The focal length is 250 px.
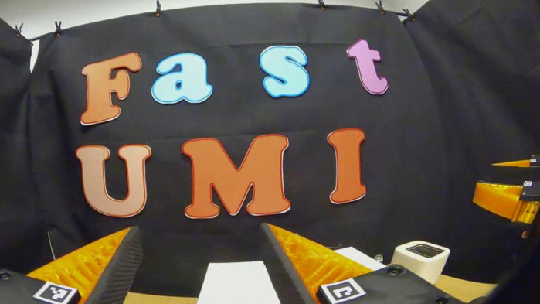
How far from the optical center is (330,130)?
3.178ft

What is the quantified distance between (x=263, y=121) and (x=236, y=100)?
139 mm

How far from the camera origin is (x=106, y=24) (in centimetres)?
88.6

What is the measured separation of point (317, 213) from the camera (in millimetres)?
933

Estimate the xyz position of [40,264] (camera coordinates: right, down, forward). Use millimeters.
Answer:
(-908, 636, 622)

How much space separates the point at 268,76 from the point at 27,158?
3.708ft

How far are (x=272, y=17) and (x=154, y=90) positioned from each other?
2.227 feet

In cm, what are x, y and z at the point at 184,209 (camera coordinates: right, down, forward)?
(-30.1, 24.6, 85.0)

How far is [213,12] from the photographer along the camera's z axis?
0.986 metres

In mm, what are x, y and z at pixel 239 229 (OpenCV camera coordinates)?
(-96, 330, 886)

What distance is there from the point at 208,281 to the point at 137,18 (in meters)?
1.302

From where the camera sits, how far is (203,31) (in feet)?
3.127

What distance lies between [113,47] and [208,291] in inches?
45.68

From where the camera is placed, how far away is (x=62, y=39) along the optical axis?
0.805m

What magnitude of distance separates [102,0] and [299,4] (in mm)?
1620

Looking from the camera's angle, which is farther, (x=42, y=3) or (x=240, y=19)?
(x=42, y=3)

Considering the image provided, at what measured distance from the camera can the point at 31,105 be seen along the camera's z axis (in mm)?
718

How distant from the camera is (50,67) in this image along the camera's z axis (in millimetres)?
770

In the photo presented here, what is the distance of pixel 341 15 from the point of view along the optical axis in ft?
3.550

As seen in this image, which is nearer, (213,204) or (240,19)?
(213,204)
